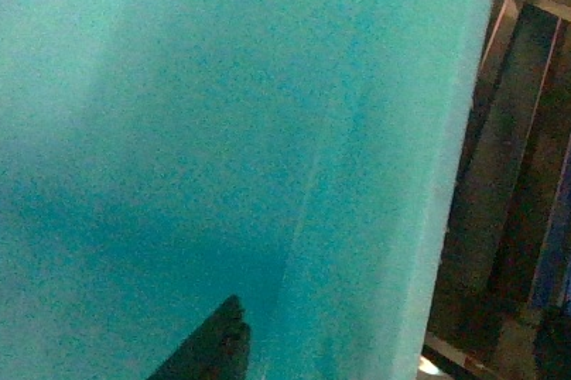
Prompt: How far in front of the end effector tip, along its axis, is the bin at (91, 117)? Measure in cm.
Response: around 7.1 centimeters

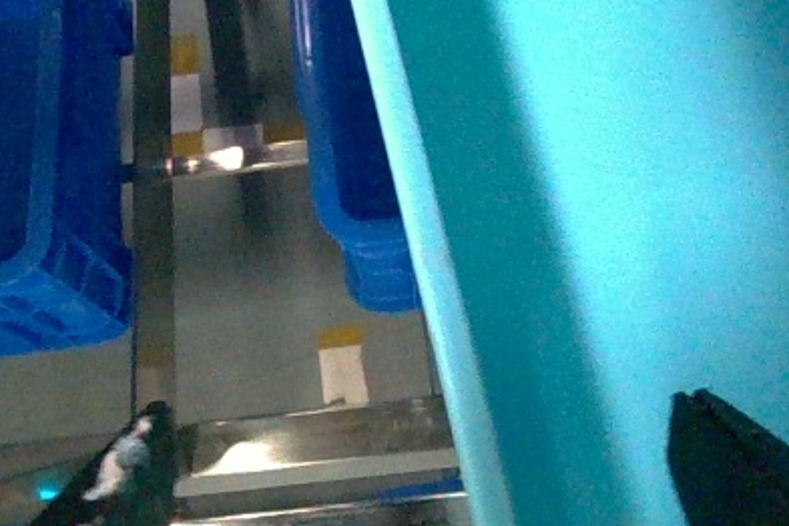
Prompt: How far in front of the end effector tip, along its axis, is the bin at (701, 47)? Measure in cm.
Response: around 11.7 centimeters

